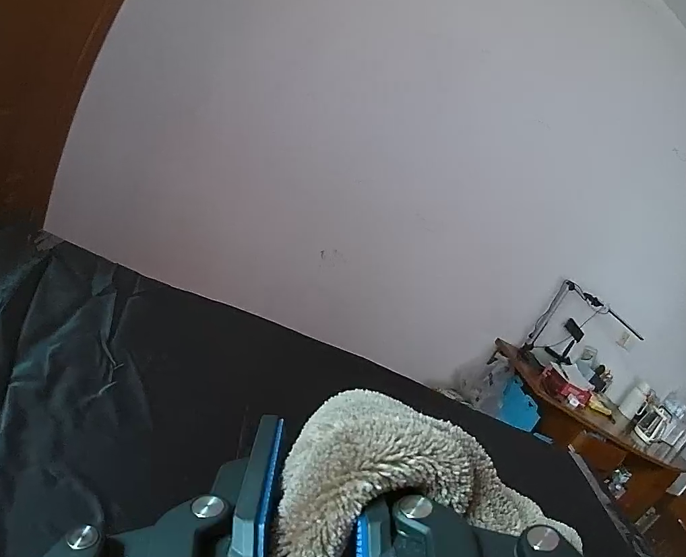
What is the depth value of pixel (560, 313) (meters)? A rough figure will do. 1.8 m
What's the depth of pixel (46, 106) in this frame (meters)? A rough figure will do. 1.1 m
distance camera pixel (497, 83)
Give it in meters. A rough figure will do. 1.5 m
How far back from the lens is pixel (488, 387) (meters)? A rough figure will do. 1.8 m
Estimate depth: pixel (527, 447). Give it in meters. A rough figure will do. 0.7 m
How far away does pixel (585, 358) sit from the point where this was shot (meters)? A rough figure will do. 1.9 m
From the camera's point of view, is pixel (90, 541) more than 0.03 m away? Yes
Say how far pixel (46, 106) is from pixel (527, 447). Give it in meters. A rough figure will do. 1.7 m
